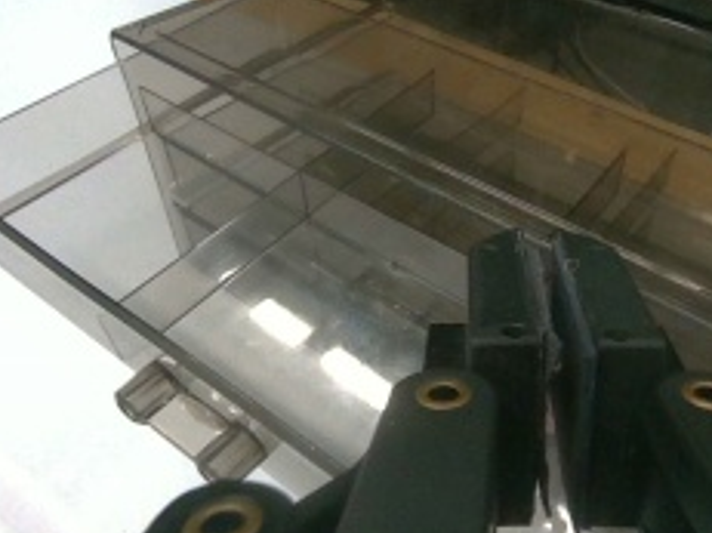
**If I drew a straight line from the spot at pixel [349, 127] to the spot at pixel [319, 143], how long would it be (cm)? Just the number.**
1.0

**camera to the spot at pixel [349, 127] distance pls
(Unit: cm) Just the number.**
18.7

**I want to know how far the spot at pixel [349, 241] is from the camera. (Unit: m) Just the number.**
0.207

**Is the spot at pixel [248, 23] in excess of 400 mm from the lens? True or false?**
false

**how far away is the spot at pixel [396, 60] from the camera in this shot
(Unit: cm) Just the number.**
30.5

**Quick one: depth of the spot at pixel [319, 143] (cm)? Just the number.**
19.0

